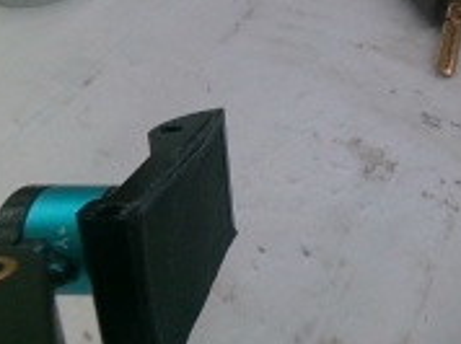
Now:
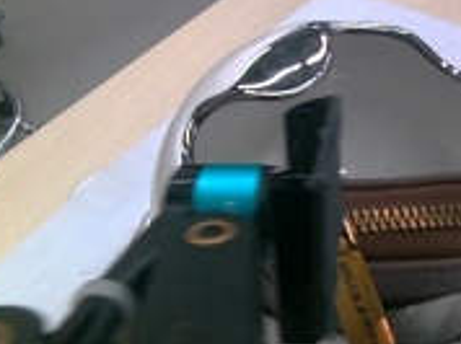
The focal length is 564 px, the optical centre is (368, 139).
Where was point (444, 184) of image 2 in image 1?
moved
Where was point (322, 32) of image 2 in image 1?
out of view
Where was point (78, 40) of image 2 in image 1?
out of view
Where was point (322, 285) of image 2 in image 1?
on the gripper
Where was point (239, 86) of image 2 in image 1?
out of view
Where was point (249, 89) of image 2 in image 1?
out of view
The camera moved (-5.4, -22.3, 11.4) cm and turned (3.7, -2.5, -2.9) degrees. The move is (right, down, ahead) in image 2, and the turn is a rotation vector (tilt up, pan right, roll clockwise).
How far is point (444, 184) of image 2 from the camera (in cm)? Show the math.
In image 1: it moved, so can't triangulate
Depth by eye ≈ 13.2 cm
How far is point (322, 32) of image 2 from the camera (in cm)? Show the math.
In image 1: out of view, so can't triangulate
Depth by eye ≈ 20.4 cm
